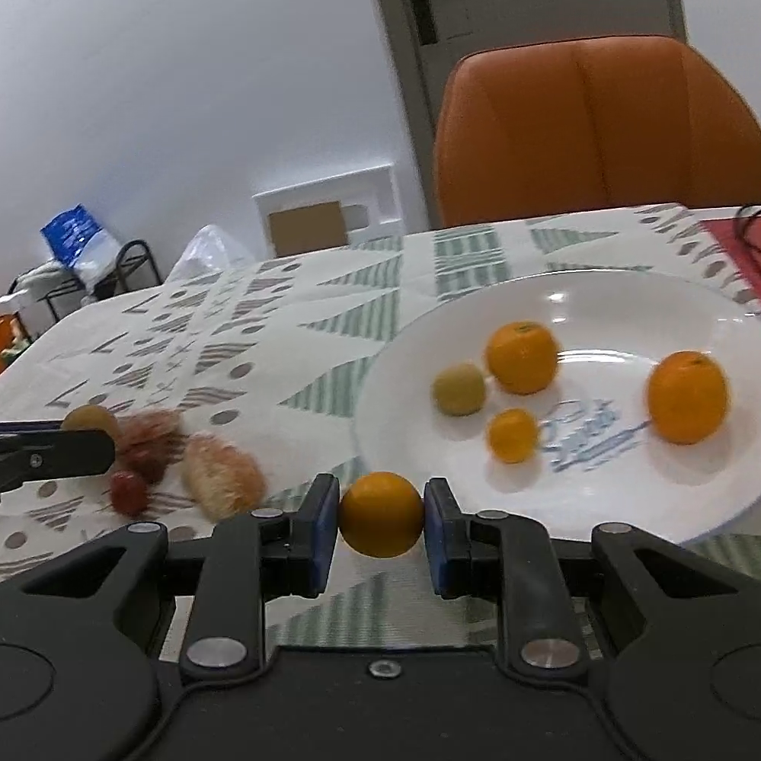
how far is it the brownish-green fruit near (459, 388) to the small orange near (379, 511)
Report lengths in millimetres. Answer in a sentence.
The small orange near (379, 511) lies at a distance from the brownish-green fruit near (459, 388) of about 159 millimetres.

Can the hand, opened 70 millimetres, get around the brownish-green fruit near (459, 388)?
yes

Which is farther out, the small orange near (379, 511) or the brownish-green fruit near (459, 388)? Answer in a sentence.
Looking at the small orange near (379, 511) and the brownish-green fruit near (459, 388), the one further back is the brownish-green fruit.

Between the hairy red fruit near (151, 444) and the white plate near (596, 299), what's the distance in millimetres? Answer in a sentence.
As the crow flies, the hairy red fruit near (151, 444) to the white plate near (596, 299) is 269 millimetres.

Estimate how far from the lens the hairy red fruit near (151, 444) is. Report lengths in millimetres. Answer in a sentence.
The z-distance from the camera to the hairy red fruit near (151, 444) is 312 millimetres.

